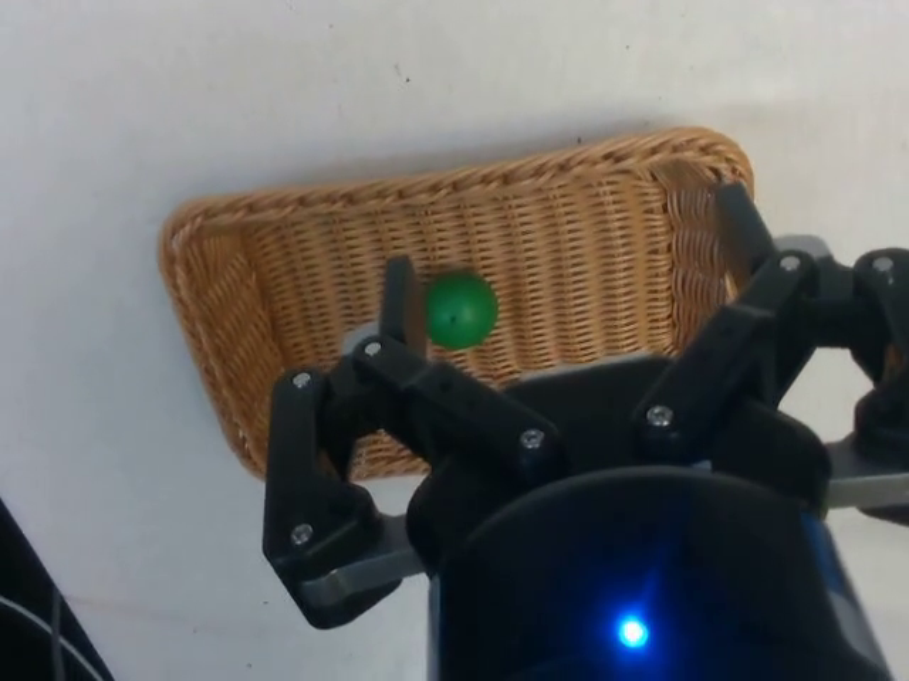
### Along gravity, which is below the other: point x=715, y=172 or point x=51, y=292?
point x=51, y=292

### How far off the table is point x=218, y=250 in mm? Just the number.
36

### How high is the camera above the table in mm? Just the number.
437

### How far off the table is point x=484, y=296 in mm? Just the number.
35

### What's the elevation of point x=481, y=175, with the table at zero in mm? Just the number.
55

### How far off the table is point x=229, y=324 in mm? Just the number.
44

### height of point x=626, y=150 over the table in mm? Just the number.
52

